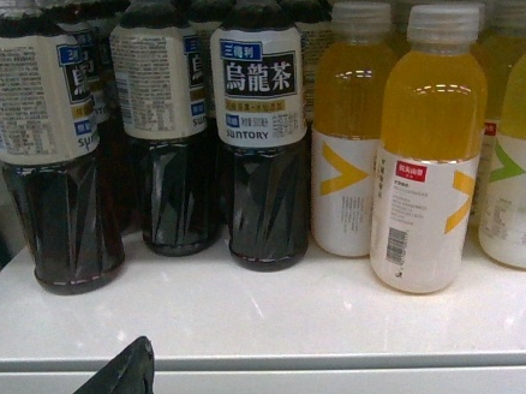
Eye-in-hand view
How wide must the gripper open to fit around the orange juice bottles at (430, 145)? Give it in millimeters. 65 mm
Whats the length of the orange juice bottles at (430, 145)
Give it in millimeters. 182 mm
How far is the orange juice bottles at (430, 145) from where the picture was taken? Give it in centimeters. 28.9 cm
